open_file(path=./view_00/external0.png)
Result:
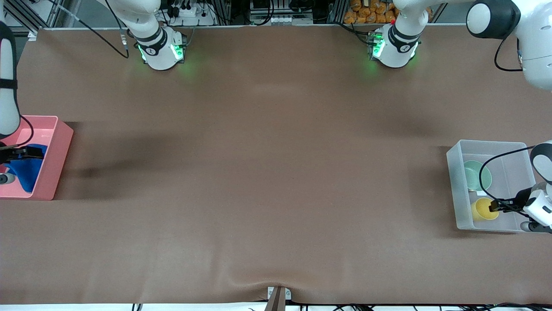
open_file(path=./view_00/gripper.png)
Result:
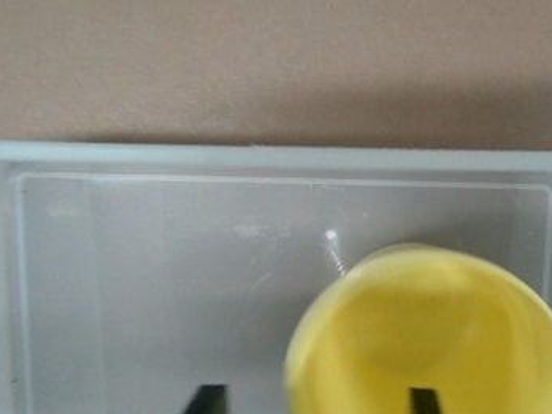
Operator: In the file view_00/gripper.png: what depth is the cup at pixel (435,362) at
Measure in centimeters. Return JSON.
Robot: {"answer_cm": 21.9}
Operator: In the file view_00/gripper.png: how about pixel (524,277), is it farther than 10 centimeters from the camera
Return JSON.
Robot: {"answer": true}
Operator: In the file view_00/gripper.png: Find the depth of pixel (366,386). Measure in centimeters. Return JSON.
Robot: {"answer_cm": 20.8}
